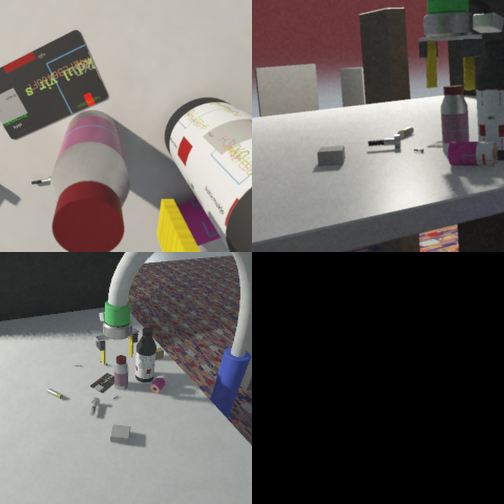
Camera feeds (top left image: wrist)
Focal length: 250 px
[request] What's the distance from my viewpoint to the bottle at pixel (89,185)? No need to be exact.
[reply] 0.10 metres
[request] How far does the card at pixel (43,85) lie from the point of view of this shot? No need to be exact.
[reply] 0.18 metres
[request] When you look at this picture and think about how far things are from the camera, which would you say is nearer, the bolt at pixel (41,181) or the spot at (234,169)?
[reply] The spot at (234,169)
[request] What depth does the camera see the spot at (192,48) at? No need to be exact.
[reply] 0.18 metres
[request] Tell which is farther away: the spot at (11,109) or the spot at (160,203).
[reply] The spot at (160,203)
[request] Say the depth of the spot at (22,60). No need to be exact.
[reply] 0.17 metres
